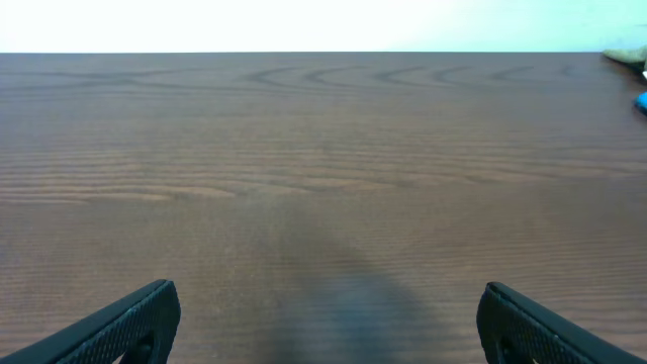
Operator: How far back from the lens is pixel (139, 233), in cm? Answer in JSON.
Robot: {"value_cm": 28.2}
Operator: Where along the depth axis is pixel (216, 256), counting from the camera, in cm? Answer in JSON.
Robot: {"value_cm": 26.9}
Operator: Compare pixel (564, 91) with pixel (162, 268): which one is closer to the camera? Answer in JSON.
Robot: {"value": "pixel (162, 268)"}
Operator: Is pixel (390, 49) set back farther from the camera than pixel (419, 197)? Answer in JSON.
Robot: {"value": true}
